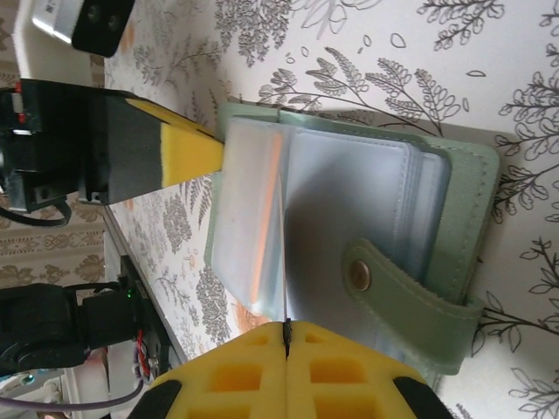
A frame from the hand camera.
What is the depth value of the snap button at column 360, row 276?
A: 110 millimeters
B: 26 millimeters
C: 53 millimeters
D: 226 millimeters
A

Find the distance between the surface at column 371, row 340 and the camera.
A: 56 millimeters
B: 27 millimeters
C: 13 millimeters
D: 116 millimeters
D

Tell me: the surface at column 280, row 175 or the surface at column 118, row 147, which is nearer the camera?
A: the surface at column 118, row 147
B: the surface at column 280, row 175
B

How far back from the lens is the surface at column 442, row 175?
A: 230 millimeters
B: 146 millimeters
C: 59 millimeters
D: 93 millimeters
D

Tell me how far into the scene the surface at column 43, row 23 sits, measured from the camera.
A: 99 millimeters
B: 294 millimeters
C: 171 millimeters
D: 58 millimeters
C

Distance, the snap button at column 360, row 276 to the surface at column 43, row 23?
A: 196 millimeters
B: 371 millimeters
A

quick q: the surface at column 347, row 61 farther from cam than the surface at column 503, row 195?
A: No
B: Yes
B

